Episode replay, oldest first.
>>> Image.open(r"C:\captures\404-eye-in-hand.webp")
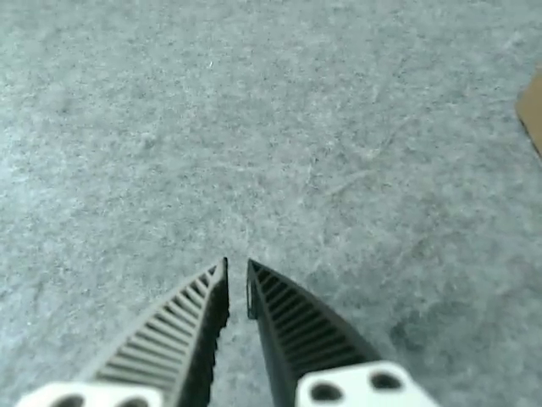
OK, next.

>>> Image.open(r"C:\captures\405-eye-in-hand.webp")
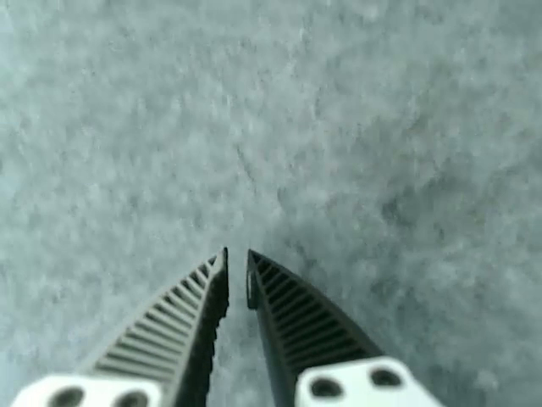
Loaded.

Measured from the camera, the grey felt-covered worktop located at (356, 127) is 161 mm away.
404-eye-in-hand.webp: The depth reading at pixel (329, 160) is 201 mm.
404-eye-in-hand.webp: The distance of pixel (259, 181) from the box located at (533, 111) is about 146 mm.
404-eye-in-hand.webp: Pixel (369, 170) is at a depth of 196 mm.
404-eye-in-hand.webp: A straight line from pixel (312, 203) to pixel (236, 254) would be 45 mm long.
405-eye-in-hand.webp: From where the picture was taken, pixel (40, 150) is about 173 mm away.
